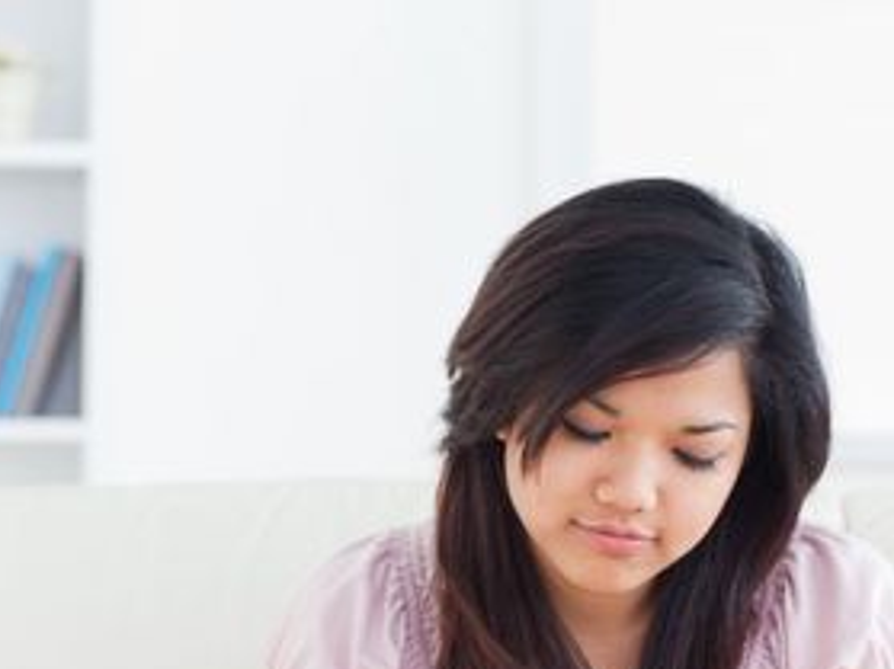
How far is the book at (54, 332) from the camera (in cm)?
351.8
